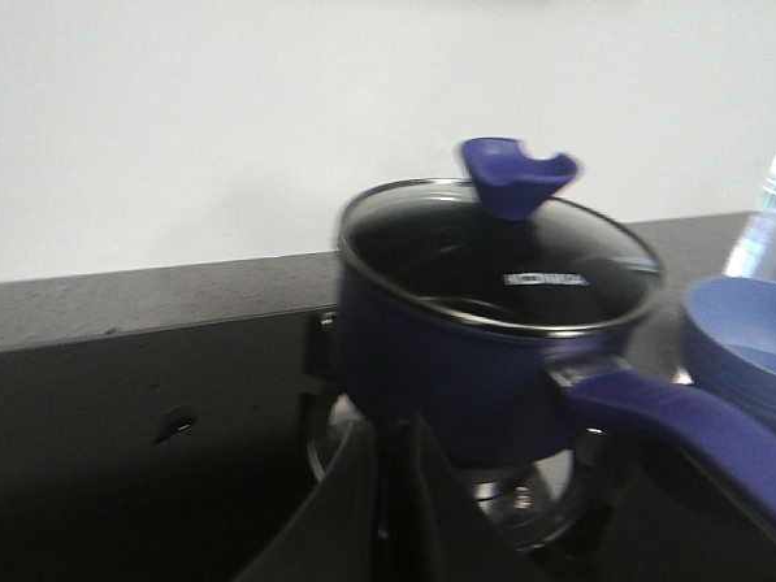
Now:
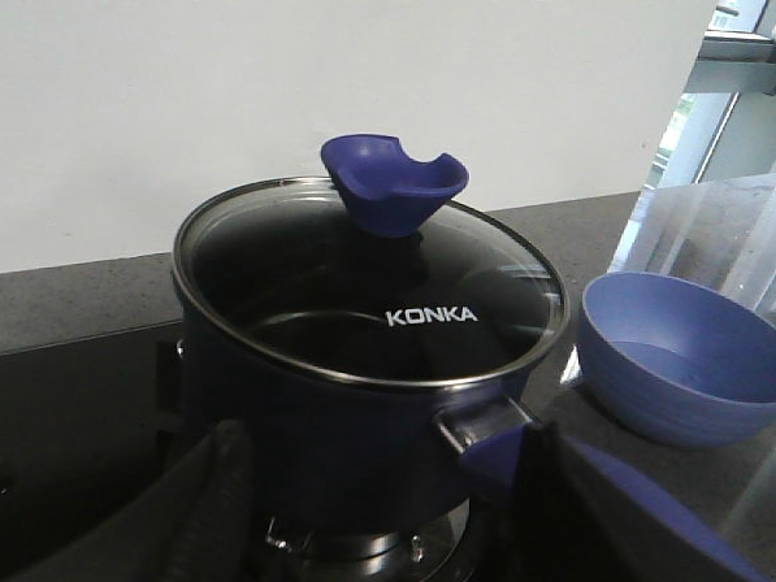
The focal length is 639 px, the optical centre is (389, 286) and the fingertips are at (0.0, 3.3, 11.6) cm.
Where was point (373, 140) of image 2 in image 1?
[499, 142]
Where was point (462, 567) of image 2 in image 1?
[562, 514]
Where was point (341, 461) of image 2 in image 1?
[465, 395]
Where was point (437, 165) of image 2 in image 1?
[553, 162]
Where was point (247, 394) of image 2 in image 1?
[392, 338]
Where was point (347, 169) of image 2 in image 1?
[479, 162]
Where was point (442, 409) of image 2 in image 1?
[553, 355]
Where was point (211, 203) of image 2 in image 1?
[365, 194]
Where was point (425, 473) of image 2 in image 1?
[535, 412]
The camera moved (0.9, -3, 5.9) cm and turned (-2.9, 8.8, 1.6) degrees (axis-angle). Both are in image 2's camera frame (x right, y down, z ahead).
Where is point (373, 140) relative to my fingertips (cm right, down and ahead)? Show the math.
Match in image 1: (499, 142)
Lens distortion: small
Without the rotation = (499, 142) rotated by (2.9, -8.8, -1.6) degrees = (396, 108)
Shift in y = 108 − 140 = -32 px
Pixels from centre = 108 − 286 = -178 px
Depth = (focal length × move down − pixels from centre × move ahead) ÷ shift = (639 × (-3) − (-178) × 5.9) ÷ (-32) = (-1917 − (-1050.2)) ÷ (-32) = -866.8 ÷ (-32) = 27.1 cm
Right of the camera = (x − centre x) × depth ÷ focal length = (373 − 389) × 27.1 ÷ 639 = -0.7 cm
Down from the camera = (y − centre y) × depth ÷ focal length = (140 − 286) × 27.1 ÷ 639 = -6.2 cm
From the fingertips = (right, down, depth) − fingertips = (-0.7, -6.2, 27.1) − (0.0, 3.3, 11.6) = (-0.7, -9.5, 15.5) cm
Between the fingers? no
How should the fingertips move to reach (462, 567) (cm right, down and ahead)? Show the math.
Match in image 1: (562, 514)
Lens distortion: small
Without the rotation = (562, 514) rotated by (2.9, -8.8, -1.6) degrees = (464, 469)
Shift in y = 469 − 567 = -98 px
Pixels from centre = 469 − 286 = 183 px
Depth = (focal length × move down − pixels from centre × move ahead) ÷ shift = (639 × (-3) − 183 × 5.9) ÷ (-98) = (-1917 − 1079.7) ÷ (-98) = -2996.7 ÷ (-98) = 30.6 cm
Right of the camera ≈ 3.4 cm
Down from the camera ≈ 13.3 cm
From the fingertips = (right, down, depth) − fingertips = (3.4, 13.3, 30.6) − (0.0, 3.3, 11.6) = (3.4, 10.0, 19.0) cm
Between the fingers? no
